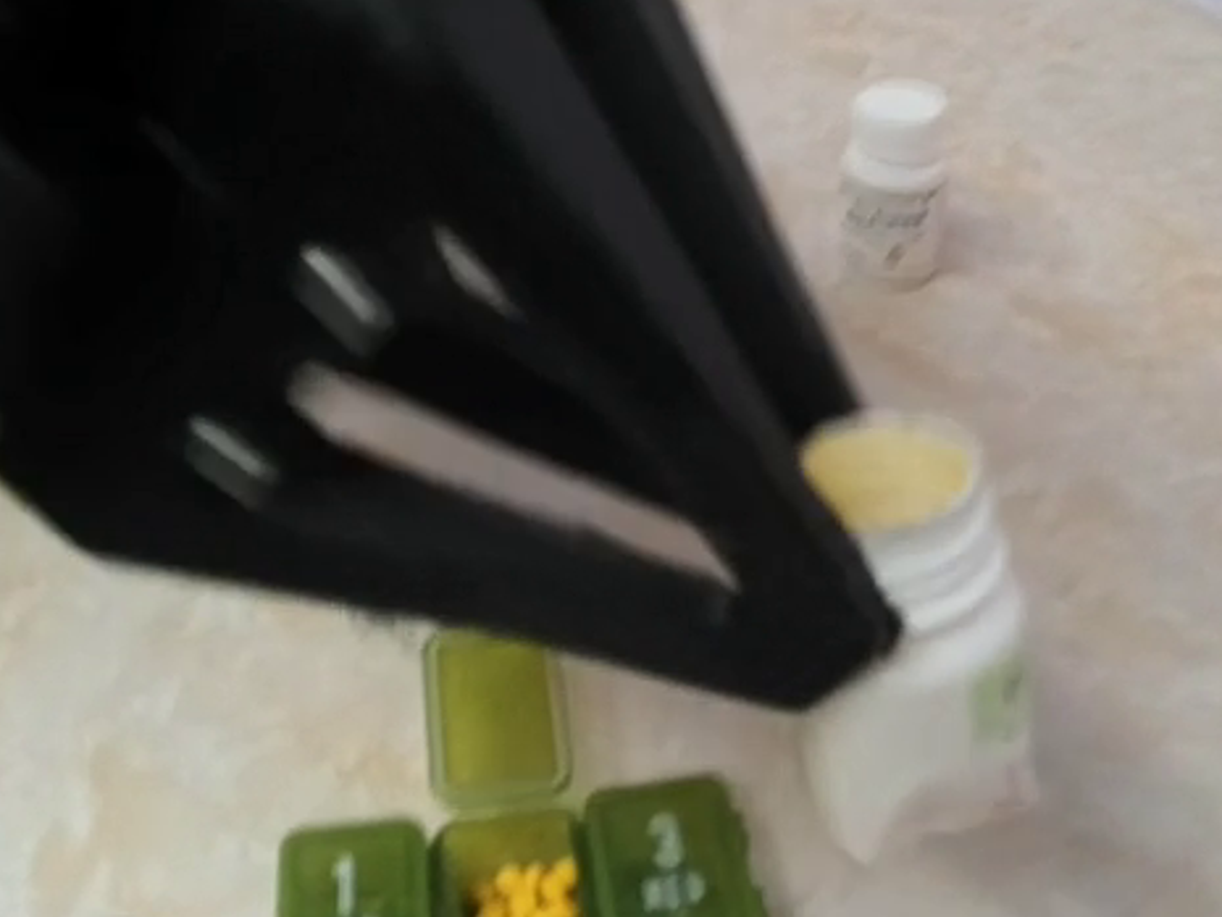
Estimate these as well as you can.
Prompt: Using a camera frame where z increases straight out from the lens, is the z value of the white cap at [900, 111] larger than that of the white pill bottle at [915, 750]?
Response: yes

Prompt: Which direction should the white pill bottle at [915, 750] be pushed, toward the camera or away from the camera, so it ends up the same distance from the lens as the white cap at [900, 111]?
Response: away from the camera

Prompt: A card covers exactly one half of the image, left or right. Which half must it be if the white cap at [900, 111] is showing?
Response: left

